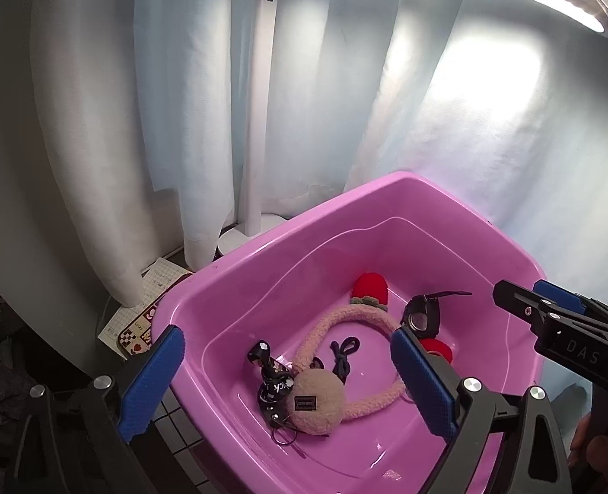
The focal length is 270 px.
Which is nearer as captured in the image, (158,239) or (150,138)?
(150,138)

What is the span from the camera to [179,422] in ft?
0.78

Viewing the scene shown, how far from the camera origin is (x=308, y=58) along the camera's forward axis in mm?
277

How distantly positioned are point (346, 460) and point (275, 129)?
43.1 centimetres

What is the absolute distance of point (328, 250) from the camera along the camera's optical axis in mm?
281

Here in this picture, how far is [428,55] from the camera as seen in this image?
0.756 feet

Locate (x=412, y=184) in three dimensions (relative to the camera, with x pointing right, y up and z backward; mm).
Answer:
(146, 84, -327)

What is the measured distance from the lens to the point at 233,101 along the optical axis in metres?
0.30

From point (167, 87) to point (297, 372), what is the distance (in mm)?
351

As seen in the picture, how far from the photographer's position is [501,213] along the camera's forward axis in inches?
10.75

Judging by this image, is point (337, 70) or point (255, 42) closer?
point (255, 42)

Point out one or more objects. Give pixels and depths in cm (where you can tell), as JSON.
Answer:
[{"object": "black hair tie", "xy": [341, 352]}, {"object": "fuzzy beige headband", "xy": [355, 313], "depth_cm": 35.3}, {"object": "white lamp pole", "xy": [257, 116], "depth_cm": 30.6}, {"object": "black watch", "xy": [419, 320], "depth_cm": 35.0}, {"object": "key ring", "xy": [269, 379]}, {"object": "pink tub", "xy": [373, 189], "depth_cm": 28.3}]

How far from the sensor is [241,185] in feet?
1.29

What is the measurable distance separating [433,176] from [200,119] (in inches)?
11.63

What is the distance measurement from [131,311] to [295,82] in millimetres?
398

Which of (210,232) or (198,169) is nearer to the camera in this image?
(198,169)

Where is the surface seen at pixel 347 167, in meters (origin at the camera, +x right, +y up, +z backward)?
(0.078, 0.142, -0.454)

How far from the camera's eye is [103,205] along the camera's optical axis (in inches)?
9.05
